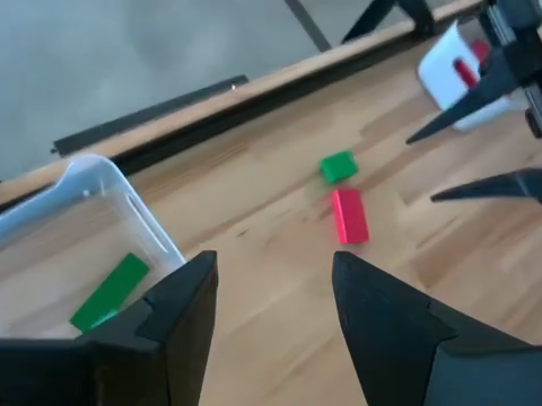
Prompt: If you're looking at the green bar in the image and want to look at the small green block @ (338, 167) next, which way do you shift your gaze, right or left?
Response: Right.

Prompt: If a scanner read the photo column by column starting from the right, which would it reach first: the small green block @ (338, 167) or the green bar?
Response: The small green block.

